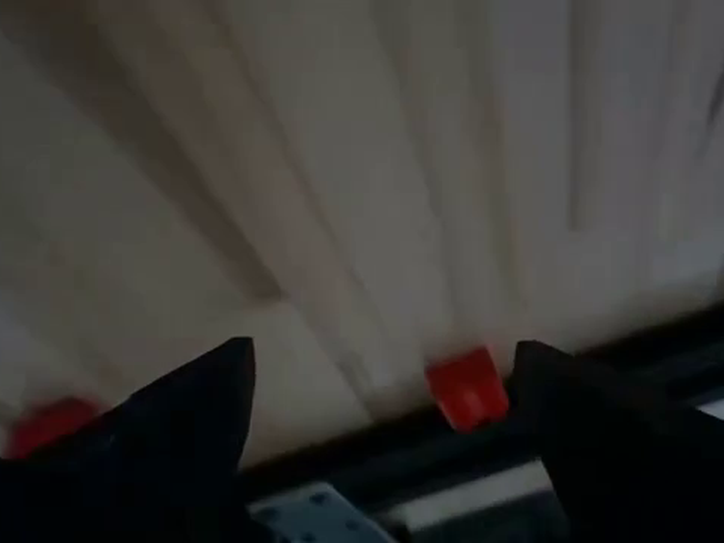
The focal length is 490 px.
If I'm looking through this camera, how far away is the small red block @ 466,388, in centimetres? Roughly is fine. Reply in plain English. Approximately 23 centimetres.
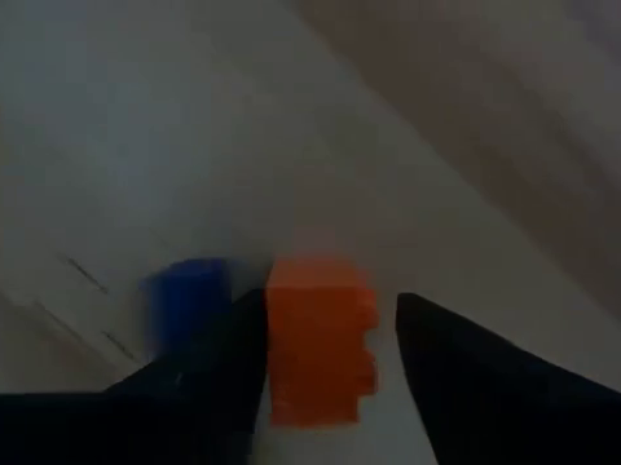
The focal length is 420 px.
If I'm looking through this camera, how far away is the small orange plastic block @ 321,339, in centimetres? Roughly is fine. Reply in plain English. Approximately 8 centimetres.
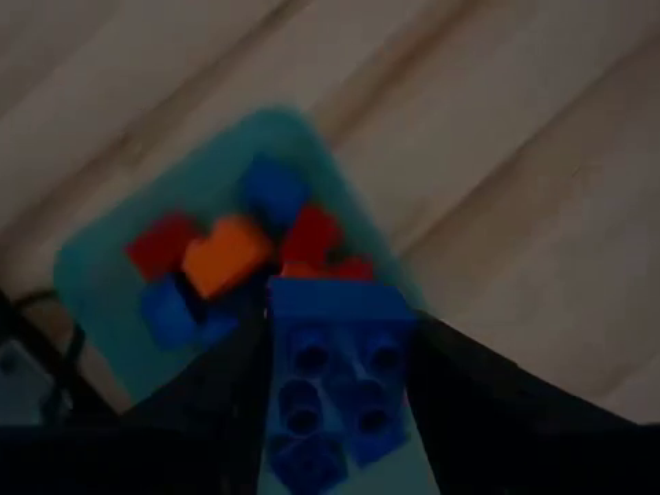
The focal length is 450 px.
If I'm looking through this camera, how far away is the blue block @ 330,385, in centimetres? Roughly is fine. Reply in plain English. Approximately 10 centimetres.
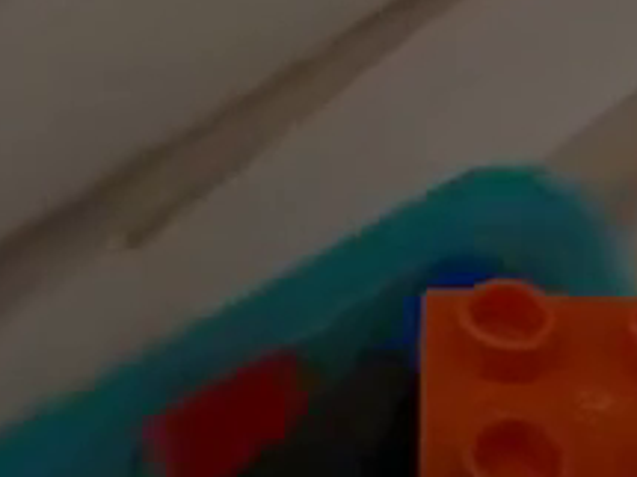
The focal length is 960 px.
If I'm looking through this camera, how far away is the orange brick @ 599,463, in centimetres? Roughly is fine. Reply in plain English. Approximately 8 centimetres.
